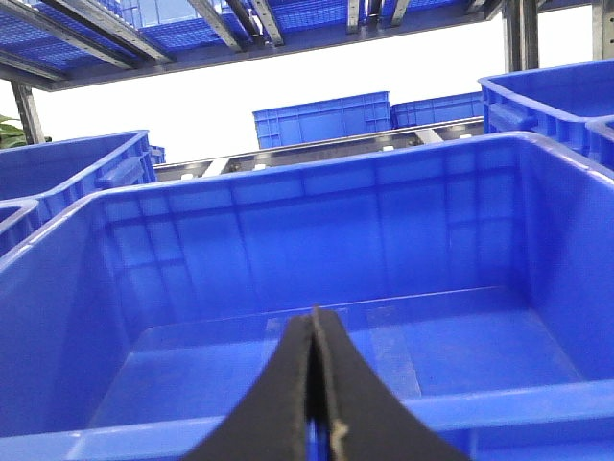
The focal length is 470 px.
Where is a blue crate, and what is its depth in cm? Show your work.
Position in the image: (361, 114)
Edge pixels: (256, 130), (389, 110)
Span in the image = √((389 − 256)² + (130 − 110)²) = 134 px
True span ≈ 40.3 cm
Depth = focal length × true span ÷ span in the image = 470 × 40.3 ÷ 134 = 141.4 cm
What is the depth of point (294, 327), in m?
0.105
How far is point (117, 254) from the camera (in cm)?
47.2
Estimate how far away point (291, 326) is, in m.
0.106
